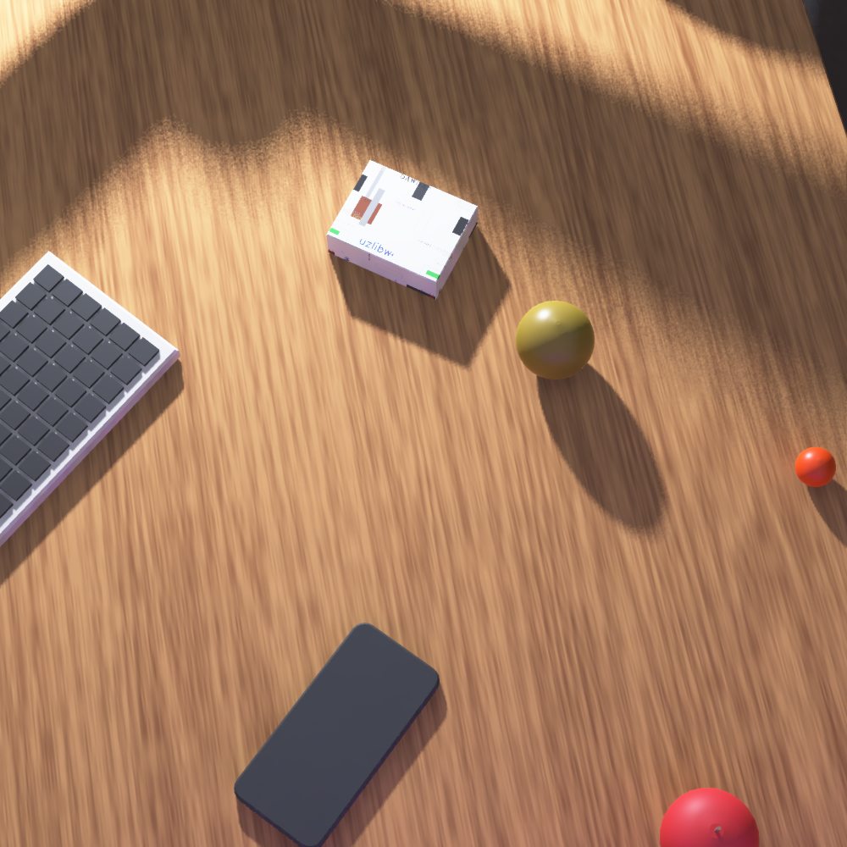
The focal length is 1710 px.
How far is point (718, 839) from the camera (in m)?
1.068
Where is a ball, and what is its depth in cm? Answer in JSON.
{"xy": [555, 340], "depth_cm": 120.4}
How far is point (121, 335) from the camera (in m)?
1.246
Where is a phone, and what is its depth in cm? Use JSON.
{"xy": [336, 736], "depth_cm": 114.3}
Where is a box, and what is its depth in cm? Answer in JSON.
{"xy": [402, 229], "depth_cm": 126.6}
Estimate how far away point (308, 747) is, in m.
1.140
